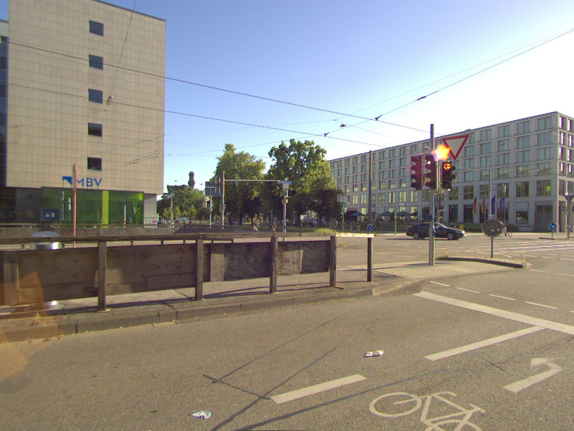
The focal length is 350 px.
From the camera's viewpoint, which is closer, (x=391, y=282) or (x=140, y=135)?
(x=391, y=282)

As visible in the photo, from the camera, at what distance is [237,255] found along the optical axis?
6.13 metres

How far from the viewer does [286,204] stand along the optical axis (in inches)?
2820

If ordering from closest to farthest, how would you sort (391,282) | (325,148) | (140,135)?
1. (391,282)
2. (140,135)
3. (325,148)

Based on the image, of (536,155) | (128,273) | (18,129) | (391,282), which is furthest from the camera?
(536,155)

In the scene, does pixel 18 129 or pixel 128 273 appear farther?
pixel 18 129

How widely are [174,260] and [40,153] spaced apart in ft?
115

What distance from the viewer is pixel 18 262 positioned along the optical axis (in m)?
4.41

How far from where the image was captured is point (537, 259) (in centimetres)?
1346

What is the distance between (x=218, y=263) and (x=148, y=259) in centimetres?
113

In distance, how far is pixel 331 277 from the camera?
7281mm

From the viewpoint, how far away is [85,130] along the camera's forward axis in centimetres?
3458

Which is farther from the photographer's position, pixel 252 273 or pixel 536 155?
pixel 536 155

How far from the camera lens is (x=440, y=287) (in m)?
7.78

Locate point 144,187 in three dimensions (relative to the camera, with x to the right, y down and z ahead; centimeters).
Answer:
(-1550, -288, 3754)

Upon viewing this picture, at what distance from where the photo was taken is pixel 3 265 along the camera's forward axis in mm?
4328

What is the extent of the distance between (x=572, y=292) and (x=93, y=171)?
124ft

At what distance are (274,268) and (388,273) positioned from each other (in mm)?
4026

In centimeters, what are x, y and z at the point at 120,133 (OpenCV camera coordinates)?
(-1748, -823, 3630)

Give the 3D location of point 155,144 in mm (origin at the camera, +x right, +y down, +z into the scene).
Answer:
(-14472, -7459, 38188)

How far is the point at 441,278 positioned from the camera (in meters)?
8.91

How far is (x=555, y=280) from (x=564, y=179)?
272 feet

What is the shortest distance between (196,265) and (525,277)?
856cm
